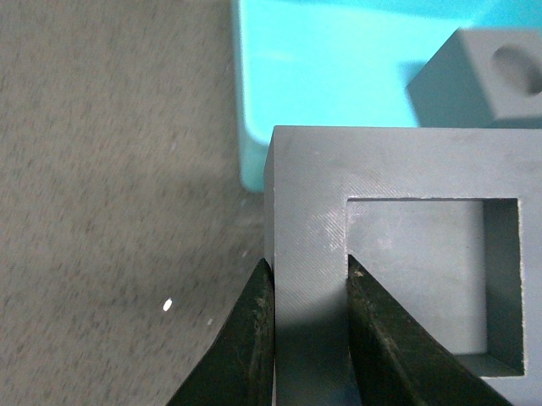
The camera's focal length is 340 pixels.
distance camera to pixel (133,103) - 29.2 cm
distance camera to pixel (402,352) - 6.4 cm
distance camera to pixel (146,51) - 31.3 cm
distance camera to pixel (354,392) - 8.6 cm
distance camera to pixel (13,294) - 22.7 cm
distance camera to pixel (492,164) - 9.8 cm
